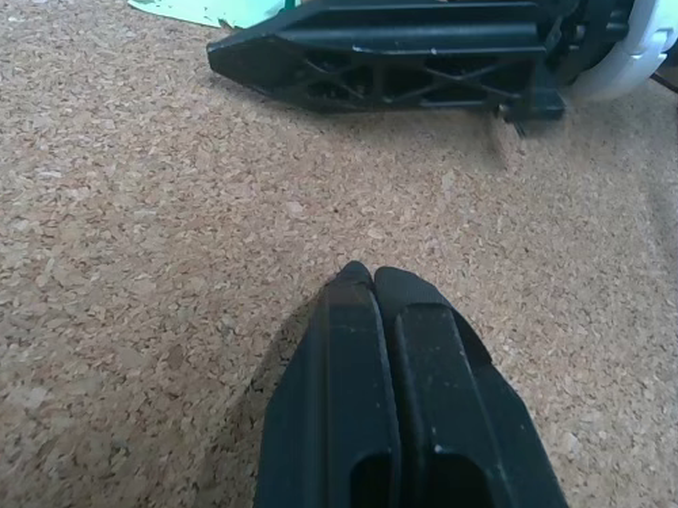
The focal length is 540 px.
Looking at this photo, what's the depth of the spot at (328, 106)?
around 13.2 cm
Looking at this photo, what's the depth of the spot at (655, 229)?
around 15.9 cm
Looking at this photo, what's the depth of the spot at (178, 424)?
around 8.2 cm
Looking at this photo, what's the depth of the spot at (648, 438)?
around 11.1 cm
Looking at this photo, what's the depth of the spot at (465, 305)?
around 11.6 cm
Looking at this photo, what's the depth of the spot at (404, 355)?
around 7.2 cm
